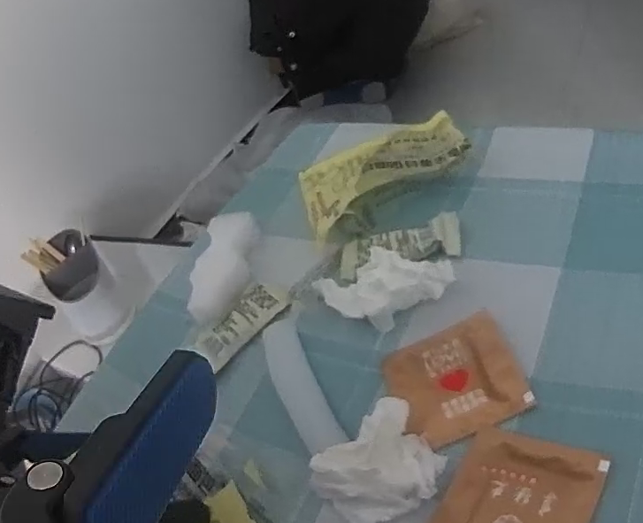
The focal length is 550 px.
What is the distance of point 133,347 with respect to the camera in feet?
1.229

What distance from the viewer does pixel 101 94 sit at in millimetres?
1027

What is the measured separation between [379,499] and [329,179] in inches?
9.33

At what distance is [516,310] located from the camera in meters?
0.274

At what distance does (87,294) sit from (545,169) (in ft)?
2.445

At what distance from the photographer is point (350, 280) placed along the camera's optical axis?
33.6cm

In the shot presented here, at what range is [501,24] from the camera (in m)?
1.513

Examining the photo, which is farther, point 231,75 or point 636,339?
point 231,75

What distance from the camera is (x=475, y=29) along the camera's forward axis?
155.1 centimetres

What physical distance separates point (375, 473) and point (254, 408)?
96mm

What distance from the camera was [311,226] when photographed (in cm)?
39.0

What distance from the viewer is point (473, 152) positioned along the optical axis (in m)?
0.377

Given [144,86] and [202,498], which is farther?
[144,86]

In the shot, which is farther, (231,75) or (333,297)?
(231,75)

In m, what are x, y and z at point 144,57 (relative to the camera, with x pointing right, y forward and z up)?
(-0.404, 1.090, 0.424)

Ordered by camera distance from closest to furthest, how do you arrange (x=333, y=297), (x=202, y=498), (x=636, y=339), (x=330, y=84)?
(x=636, y=339) → (x=202, y=498) → (x=333, y=297) → (x=330, y=84)

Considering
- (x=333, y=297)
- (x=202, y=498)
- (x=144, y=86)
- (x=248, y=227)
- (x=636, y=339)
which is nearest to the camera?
(x=636, y=339)

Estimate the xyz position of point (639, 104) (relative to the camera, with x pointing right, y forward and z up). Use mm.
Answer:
(680, 1000, 335)

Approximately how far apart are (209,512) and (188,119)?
3.624ft

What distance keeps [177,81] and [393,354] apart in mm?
1064

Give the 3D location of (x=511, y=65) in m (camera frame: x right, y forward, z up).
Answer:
(0.491, 1.307, 0.518)

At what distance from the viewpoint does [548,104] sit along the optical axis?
112.3cm

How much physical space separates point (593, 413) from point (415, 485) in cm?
8.6
